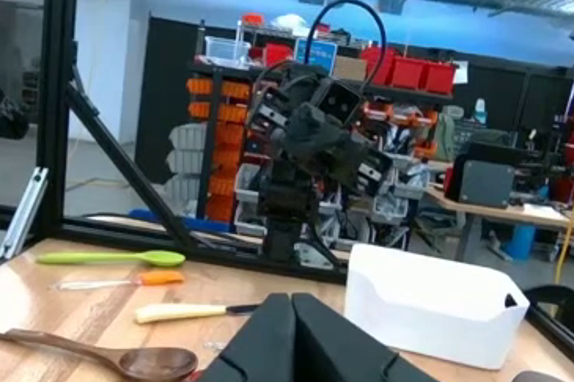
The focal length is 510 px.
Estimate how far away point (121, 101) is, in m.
5.11
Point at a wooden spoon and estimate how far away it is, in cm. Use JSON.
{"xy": [153, 365], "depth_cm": 44.8}
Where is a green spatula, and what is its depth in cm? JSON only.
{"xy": [158, 257], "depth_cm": 73.8}
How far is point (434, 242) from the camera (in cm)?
341.8
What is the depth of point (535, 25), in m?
4.67
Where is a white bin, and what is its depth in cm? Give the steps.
Position in the image: (436, 323)
Opposite edges: (348, 287), (518, 325)
Apparent size = √((518 - 348)² + (325 - 287)²) = 174 px
Physical size ≈ 17.6 cm
Distance from the camera = focal length · physical size / apparent size = 510 · 17.6 / 174 = 51.6 cm
